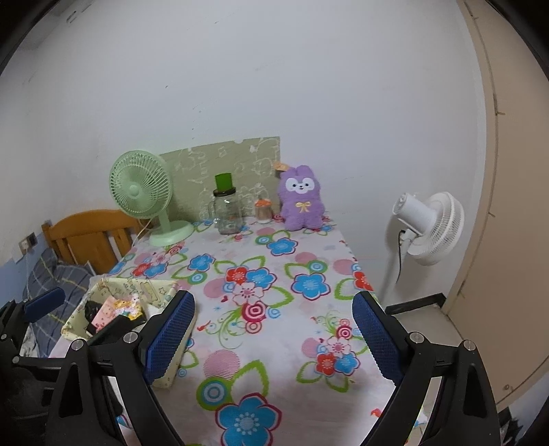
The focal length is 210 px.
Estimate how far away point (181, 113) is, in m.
0.605
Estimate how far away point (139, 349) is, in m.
0.061
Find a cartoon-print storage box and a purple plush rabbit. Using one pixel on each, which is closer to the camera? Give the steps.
Cartoon-print storage box: pixel (157, 293), depth: about 31.5 cm
Purple plush rabbit: pixel (298, 188), depth: about 64.2 cm
Depths: 31.5 < 64.2
Closer to the camera: cartoon-print storage box
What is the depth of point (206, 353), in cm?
29.0
